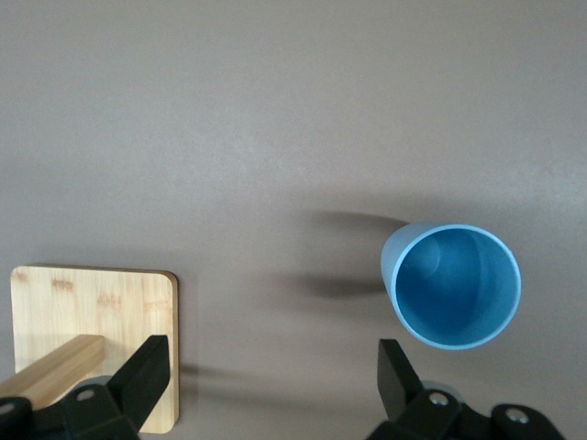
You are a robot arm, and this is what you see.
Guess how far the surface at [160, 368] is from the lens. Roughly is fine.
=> 144 mm or so.
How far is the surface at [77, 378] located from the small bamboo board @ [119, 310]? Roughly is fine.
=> It comes to 63 mm.
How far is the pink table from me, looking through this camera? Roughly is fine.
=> I can't answer that: there isn't a pink table in the photo.
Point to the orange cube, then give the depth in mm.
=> I can't tell, because I don't see any orange cube.
